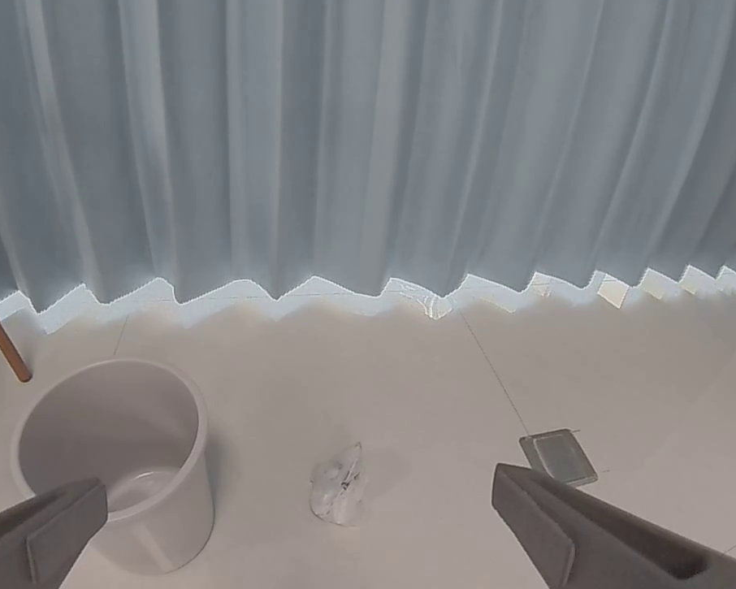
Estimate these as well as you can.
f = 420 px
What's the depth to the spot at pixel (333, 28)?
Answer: The camera is 69.6 cm from the spot at pixel (333, 28).
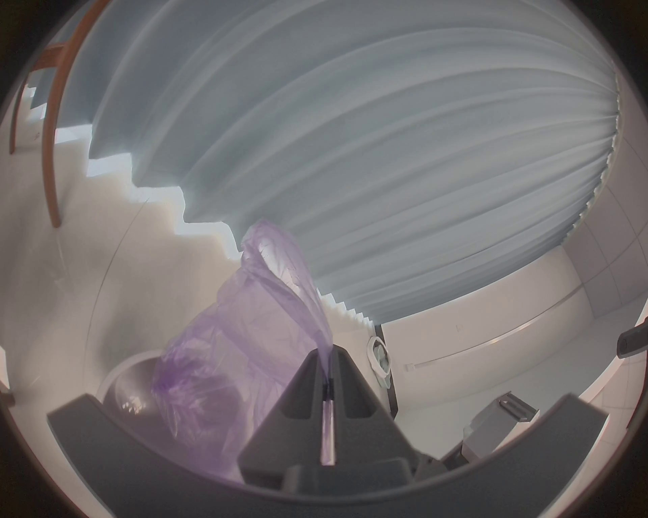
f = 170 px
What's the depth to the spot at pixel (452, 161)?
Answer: The camera is 45.9 cm from the spot at pixel (452, 161).
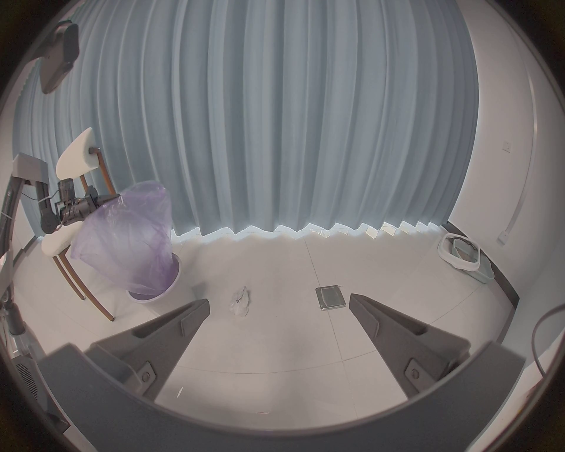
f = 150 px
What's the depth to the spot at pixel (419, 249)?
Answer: The camera is 84.8 cm from the spot at pixel (419, 249).
